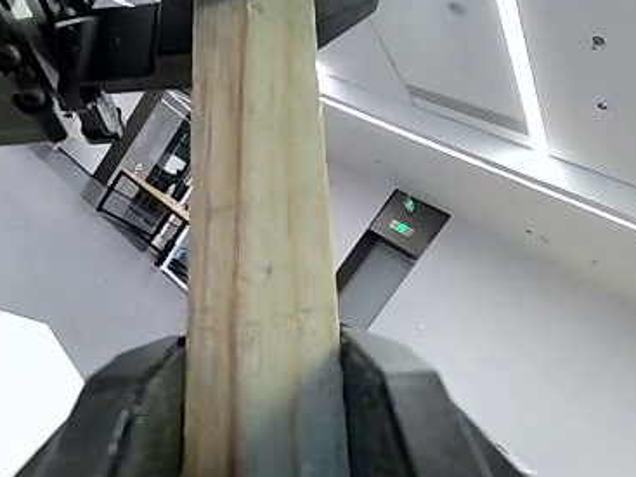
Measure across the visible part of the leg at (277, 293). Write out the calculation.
Real span: about 2.7 cm
Endpoints: (189, 293), (335, 293)
Span in pixels = 335 - 189 = 146 px
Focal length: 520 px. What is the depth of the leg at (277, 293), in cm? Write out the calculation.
Depth = focal length * real span / span in pixels = 520 * 2.7 / 146 = 9.6 cm
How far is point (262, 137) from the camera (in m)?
0.113
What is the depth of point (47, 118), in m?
0.153
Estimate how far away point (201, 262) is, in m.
0.102
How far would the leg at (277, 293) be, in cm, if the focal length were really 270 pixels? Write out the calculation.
Depth = focal length * real span / span in pixels = 270 * 2.7 / 146 = 5.0 cm
